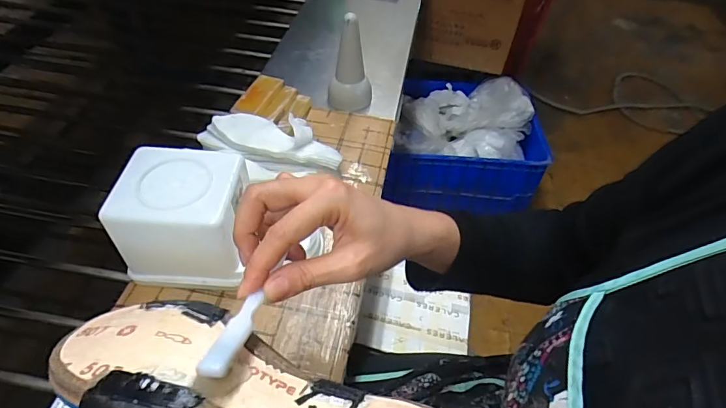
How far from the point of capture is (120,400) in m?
0.201

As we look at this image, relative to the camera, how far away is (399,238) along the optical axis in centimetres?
28.8

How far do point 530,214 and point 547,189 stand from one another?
4.972ft

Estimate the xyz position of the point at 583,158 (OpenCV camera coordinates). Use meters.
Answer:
(0.941, -0.193, 1.878)

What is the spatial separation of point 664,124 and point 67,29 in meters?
2.455

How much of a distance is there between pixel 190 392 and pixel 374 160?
43.2 cm

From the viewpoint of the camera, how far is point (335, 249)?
0.273 m

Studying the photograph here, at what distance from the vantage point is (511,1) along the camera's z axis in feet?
4.411

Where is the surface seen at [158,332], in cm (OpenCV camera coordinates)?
(-11.3, 7.1, 24.3)

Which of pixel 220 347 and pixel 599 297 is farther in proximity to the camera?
pixel 599 297

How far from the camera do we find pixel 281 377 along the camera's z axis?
0.779 feet

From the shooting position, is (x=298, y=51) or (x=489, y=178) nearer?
(x=298, y=51)

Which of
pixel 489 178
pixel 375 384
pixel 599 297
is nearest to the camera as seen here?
pixel 599 297

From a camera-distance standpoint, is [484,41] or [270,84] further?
[484,41]

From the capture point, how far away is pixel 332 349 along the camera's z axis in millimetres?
419

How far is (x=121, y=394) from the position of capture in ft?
0.666

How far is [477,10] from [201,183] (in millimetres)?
1253

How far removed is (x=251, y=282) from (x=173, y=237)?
0.175 metres

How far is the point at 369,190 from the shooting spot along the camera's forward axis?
1.858 ft

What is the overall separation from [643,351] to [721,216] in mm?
76

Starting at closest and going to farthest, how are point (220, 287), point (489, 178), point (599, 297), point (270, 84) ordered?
point (599, 297)
point (220, 287)
point (270, 84)
point (489, 178)

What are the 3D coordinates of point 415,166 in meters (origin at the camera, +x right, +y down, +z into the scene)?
(0.161, -0.115, 1.352)

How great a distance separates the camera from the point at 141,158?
0.426 m
